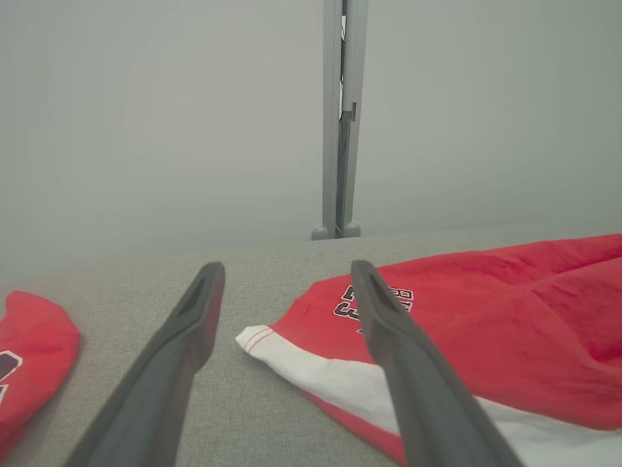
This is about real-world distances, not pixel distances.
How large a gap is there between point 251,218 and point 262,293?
393 millimetres

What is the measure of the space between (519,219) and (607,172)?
20.9 centimetres

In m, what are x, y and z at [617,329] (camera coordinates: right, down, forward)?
(0.199, 0.062, 0.204)

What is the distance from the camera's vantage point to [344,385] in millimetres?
208

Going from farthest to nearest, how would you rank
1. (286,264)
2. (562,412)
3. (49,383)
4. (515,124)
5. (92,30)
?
(515,124)
(92,30)
(286,264)
(49,383)
(562,412)

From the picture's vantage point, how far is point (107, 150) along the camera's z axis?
0.597 m

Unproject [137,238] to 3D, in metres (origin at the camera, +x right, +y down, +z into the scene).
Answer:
(-0.390, 0.011, 0.695)

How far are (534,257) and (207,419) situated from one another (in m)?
0.289

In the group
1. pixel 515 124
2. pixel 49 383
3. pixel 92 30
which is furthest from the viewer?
pixel 515 124

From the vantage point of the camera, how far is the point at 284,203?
700 mm

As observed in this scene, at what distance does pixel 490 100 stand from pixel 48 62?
2.668 feet

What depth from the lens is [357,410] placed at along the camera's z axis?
202 mm

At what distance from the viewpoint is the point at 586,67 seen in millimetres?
627

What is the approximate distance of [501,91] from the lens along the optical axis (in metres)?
0.640

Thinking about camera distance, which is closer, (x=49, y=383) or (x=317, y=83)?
(x=49, y=383)

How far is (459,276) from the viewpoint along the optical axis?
278mm

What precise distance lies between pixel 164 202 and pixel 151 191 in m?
0.035

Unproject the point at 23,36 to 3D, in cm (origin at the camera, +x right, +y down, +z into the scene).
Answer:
(-47.3, -32.7, 48.9)

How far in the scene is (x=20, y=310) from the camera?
30.3 centimetres

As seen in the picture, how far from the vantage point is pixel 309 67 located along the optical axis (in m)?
0.580

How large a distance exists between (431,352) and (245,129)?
0.609m

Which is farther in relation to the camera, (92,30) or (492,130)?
(492,130)

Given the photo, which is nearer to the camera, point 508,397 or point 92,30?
point 508,397
